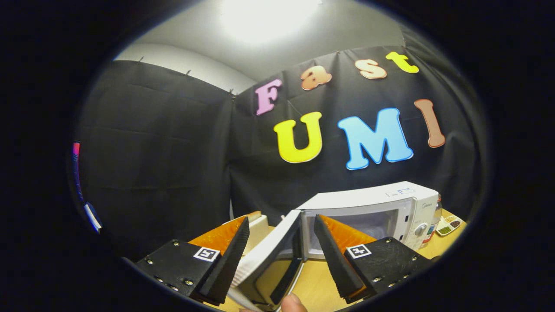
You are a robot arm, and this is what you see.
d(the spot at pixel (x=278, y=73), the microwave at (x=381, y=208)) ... 119.9 cm
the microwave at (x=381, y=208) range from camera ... 24.9 cm
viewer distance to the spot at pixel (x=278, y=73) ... 94.7 cm
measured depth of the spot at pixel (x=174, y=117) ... 70.4 cm
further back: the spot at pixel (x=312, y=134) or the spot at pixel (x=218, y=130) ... the spot at pixel (x=218, y=130)
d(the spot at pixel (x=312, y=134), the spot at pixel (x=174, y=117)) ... 90.1 cm
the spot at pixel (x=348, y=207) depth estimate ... 29.3 cm
